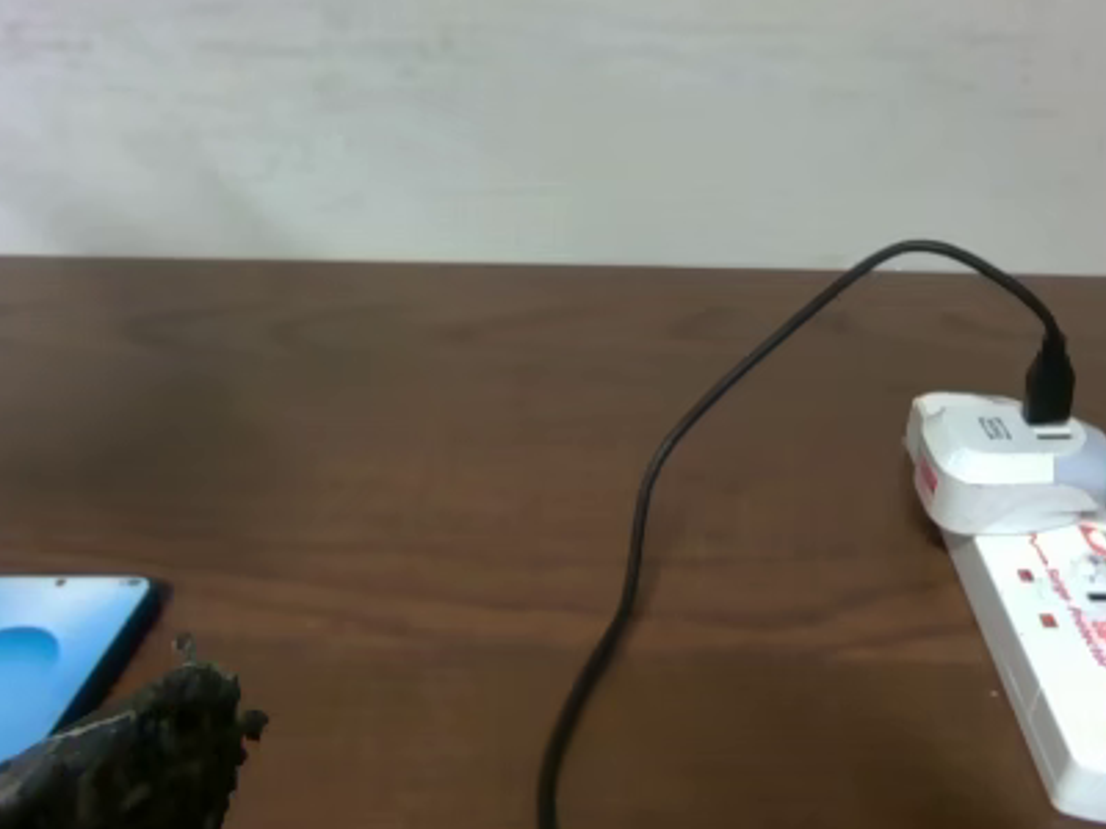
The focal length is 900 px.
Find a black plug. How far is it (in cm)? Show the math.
Location: (1052, 379)
Opposite edges: (1049, 335), (1049, 424)
Span in pixels = 424 − 335 = 89 px
True span ≈ 3.4 cm
Distance = focal length × true span / span in pixels = 900 × 3.4 / 89 = 34.4 cm
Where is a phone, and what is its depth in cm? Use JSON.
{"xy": [12, 661], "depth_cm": 30.4}
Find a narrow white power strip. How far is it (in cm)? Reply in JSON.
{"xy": [1063, 589], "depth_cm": 31.2}
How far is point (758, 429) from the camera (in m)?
0.449
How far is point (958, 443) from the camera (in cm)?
33.5
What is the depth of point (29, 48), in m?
0.553
